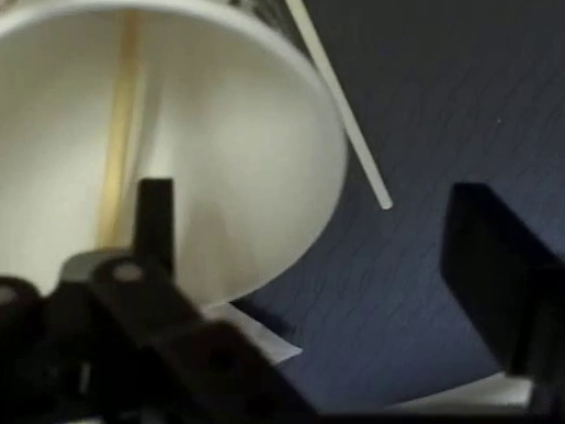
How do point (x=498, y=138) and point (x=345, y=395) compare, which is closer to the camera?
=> point (x=498, y=138)
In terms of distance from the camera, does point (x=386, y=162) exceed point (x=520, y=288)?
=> yes
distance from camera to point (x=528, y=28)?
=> about 28.7 centimeters
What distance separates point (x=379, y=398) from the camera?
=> about 44.5 centimeters
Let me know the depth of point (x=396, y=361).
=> about 42.3 centimeters
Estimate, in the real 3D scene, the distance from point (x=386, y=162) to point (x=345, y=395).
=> about 16.4 centimeters
